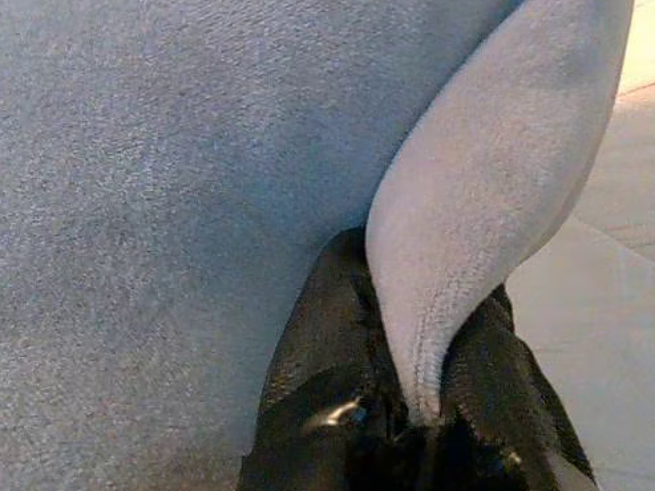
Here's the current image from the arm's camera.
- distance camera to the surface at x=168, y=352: 3.1 inches
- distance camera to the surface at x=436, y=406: 2.4 inches
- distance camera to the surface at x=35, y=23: 3.5 inches
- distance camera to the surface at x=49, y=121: 3.3 inches
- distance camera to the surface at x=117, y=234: 3.1 inches
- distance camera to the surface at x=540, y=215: 2.8 inches
